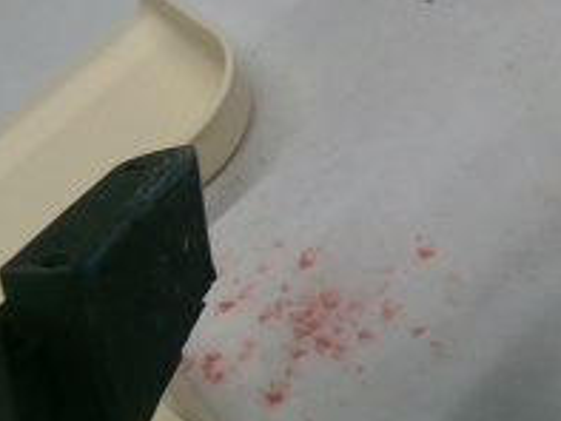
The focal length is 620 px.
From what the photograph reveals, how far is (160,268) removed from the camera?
9.4 centimetres

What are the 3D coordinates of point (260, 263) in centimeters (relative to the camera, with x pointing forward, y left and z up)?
(17.3, 0.5, -1.5)

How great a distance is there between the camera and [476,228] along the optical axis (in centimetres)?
15.1

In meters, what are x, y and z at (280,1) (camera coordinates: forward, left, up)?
(0.235, -0.001, 0.078)

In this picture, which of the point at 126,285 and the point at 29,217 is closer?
the point at 126,285

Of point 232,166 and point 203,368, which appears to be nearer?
point 203,368

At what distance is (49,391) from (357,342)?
0.082m

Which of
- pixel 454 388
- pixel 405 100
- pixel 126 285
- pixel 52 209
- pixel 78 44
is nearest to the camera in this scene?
pixel 126 285

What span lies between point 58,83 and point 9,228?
6.4 cm

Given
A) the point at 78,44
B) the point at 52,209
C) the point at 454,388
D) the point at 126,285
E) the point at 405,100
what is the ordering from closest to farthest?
1. the point at 126,285
2. the point at 454,388
3. the point at 405,100
4. the point at 52,209
5. the point at 78,44

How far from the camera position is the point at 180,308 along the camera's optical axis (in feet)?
0.330

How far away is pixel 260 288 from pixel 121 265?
0.088m

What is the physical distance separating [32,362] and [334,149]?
0.398 ft

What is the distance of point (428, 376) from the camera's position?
13.7cm

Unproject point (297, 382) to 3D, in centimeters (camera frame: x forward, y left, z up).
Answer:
(15.0, -0.5, -4.1)

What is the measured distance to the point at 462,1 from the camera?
19.8 cm

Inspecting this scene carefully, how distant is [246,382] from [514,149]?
92 millimetres

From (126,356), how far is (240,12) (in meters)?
0.183

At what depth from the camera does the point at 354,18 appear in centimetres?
21.4

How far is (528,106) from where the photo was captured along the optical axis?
0.540 feet

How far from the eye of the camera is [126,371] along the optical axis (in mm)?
84

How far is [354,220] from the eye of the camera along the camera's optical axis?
0.168 m
